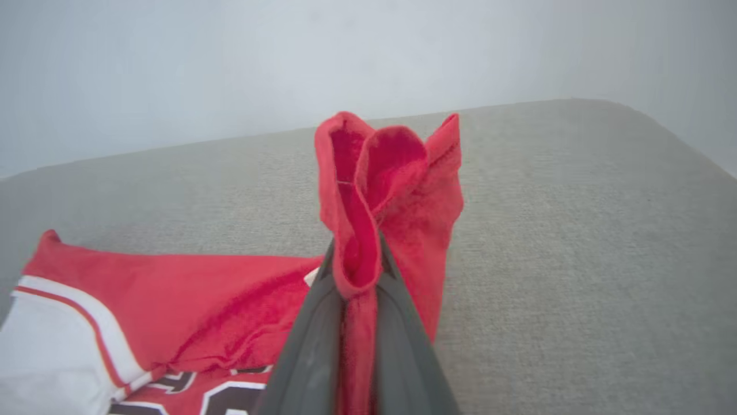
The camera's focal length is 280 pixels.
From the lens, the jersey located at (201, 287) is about 18.9 centimetres away.
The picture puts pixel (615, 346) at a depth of 14.4 centimetres.
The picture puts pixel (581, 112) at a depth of 32.8 centimetres.
